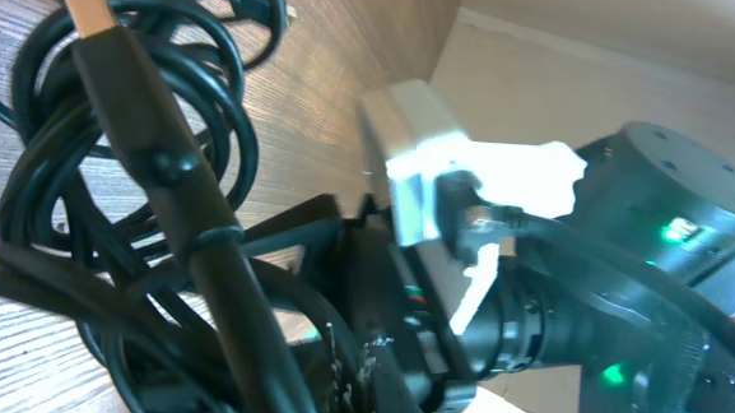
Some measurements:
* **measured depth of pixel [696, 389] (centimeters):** 16.4
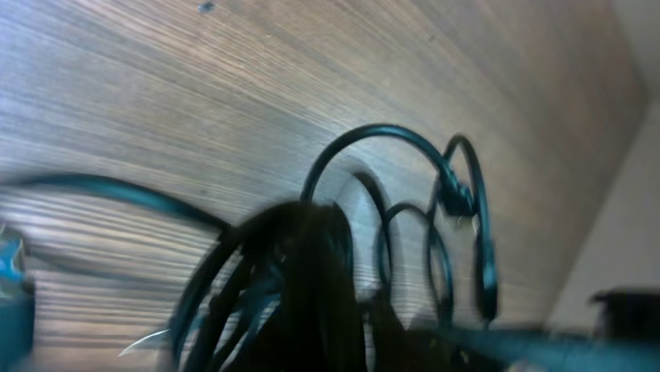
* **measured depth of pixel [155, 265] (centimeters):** 27.5
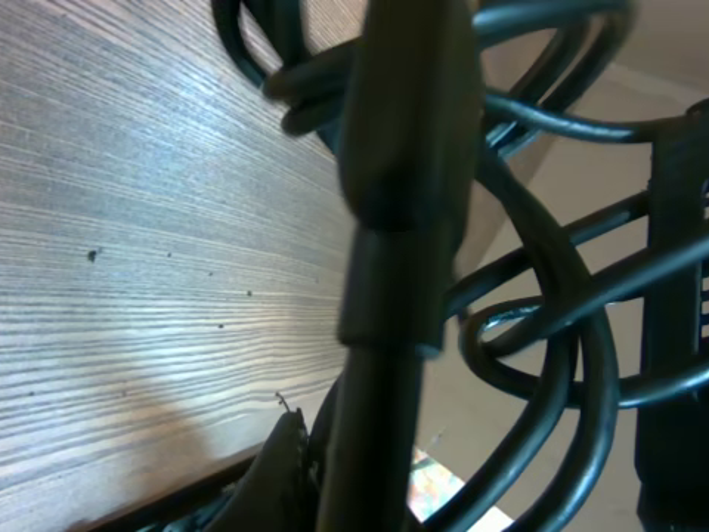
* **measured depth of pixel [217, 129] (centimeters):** 26.3
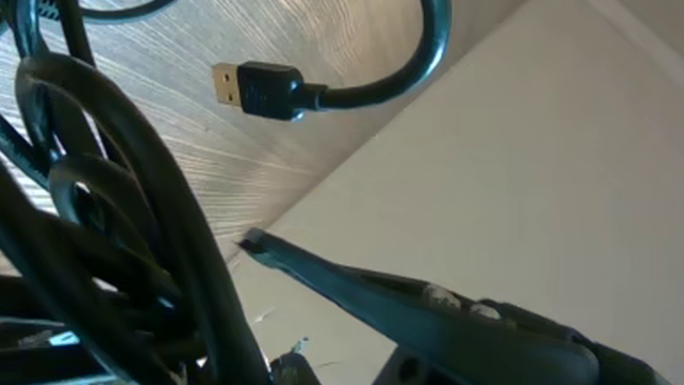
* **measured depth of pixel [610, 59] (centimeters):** 90.7
